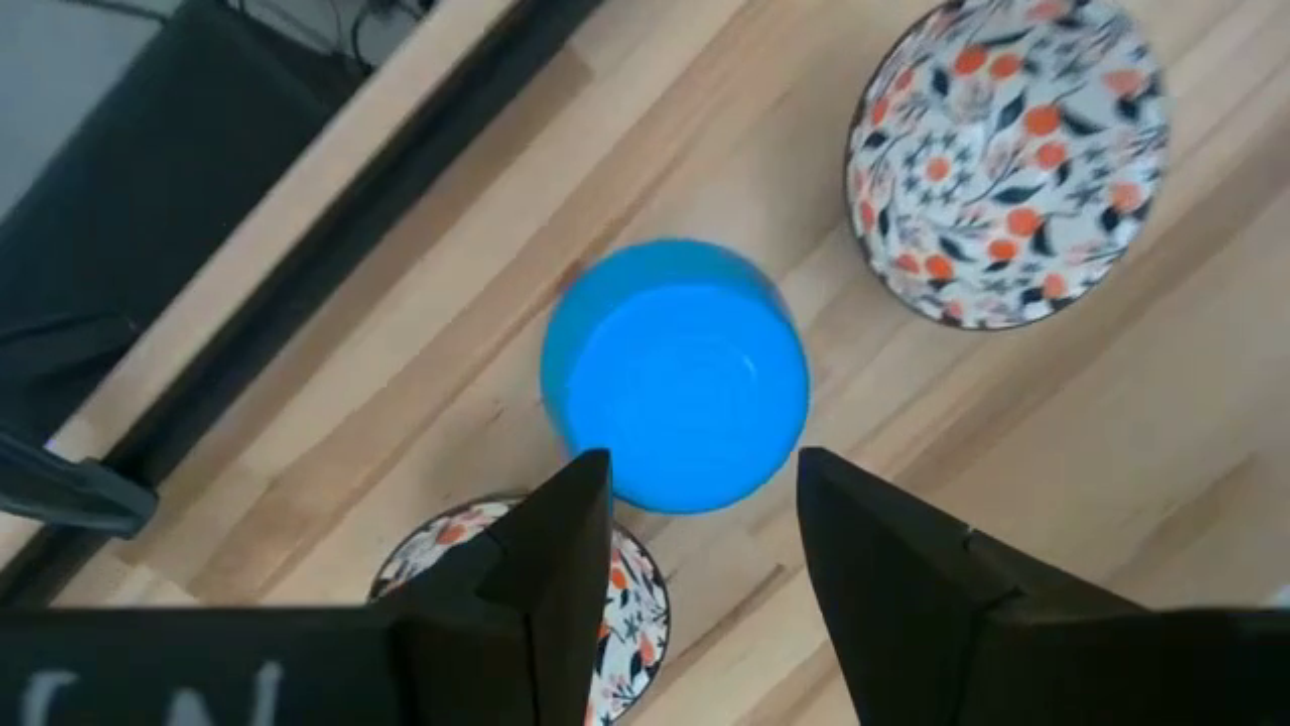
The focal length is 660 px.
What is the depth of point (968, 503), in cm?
33.0
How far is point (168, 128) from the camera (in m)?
0.539
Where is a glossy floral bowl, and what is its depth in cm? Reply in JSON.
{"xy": [1010, 130], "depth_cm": 25.5}
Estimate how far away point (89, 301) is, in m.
0.567
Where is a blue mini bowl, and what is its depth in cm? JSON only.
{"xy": [674, 359], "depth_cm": 24.2}
